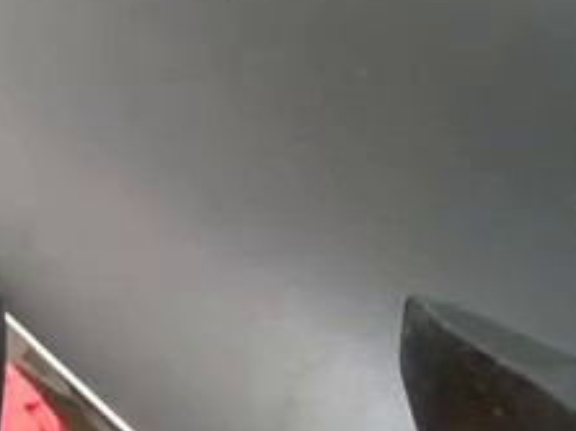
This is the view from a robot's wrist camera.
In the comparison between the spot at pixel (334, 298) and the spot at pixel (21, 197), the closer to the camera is the spot at pixel (334, 298).
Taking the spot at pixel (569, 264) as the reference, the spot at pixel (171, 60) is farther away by 10 centimetres.
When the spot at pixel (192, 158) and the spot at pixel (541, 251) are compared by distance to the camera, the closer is the spot at pixel (541, 251).
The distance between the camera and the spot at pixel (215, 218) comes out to 36 centimetres.
